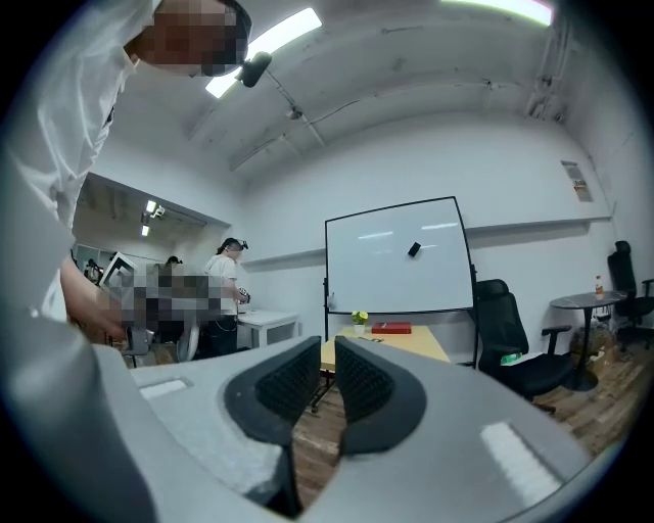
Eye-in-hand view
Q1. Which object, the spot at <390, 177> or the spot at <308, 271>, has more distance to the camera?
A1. spot at <308, 271>

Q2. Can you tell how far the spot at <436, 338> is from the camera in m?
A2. 1.15

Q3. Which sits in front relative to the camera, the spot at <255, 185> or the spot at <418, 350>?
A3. spot at <418, 350>

